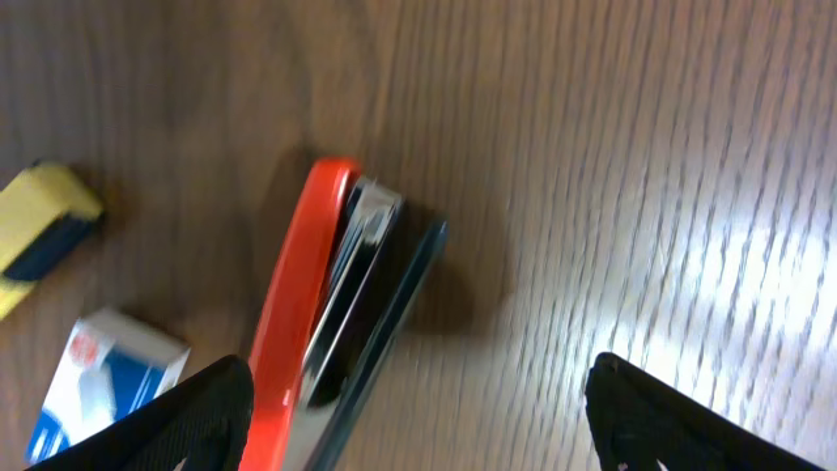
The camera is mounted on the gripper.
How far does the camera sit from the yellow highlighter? ~12.3 centimeters
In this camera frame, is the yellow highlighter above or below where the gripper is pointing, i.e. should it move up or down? up
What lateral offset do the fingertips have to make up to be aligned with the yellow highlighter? left by 10.6 centimeters
